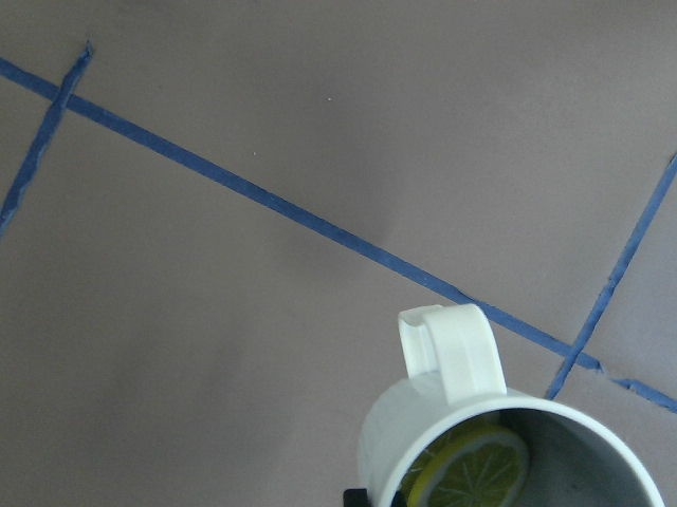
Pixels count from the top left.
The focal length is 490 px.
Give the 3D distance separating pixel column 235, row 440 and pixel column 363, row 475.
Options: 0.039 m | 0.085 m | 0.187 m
0.187 m
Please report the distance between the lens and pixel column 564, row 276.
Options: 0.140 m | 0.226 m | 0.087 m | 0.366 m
0.366 m
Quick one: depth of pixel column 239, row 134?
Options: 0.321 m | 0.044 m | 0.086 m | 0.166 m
0.321 m
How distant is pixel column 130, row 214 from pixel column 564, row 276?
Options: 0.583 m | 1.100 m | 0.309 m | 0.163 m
0.309 m
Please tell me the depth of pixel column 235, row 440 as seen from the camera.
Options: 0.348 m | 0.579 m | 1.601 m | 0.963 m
0.348 m
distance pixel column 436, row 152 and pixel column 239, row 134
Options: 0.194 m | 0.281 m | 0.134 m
0.134 m
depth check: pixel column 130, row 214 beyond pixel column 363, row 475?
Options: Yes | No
Yes
